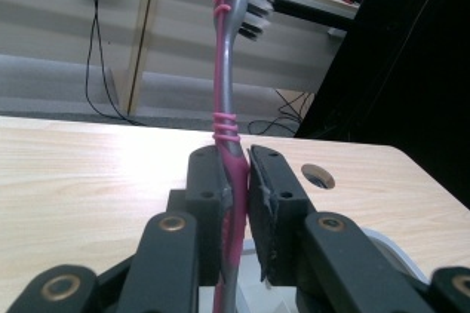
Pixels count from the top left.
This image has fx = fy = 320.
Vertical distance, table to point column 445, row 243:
0 millimeters.
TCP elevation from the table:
163 millimeters.
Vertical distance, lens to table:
233 millimeters.
